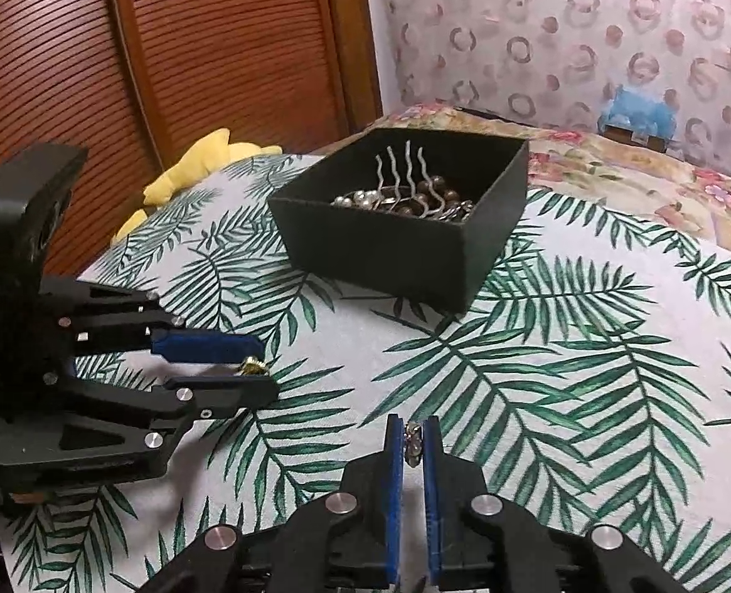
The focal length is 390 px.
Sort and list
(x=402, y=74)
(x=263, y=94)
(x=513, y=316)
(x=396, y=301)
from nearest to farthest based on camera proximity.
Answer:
(x=513, y=316), (x=396, y=301), (x=263, y=94), (x=402, y=74)

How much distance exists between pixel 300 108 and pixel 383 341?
121.6cm

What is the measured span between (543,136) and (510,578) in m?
1.366

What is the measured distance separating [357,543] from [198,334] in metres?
0.148

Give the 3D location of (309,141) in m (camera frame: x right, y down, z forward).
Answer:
(-0.205, -0.545, 1.275)

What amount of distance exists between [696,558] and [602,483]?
57 mm

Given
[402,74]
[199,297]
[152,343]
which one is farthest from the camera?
[402,74]

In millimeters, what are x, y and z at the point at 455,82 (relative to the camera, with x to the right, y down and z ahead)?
(474, -1240, 1928)

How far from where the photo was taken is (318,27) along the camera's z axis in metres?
1.107

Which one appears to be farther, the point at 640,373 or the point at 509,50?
the point at 509,50

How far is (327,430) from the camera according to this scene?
168 millimetres

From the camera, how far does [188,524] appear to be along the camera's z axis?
142mm

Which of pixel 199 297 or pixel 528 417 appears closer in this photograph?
pixel 528 417

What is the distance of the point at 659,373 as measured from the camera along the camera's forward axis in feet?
0.482

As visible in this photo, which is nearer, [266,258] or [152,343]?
[152,343]

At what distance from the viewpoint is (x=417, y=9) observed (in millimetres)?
1739

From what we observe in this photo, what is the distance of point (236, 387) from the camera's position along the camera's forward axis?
0.551 feet

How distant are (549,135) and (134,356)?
4.414 ft

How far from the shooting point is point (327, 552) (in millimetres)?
63

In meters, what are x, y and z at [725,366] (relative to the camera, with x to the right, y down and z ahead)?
(0.189, 0.032, 0.136)

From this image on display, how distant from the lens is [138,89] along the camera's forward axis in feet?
2.447

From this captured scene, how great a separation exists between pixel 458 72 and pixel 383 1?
0.665 metres

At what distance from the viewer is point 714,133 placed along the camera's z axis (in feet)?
3.730
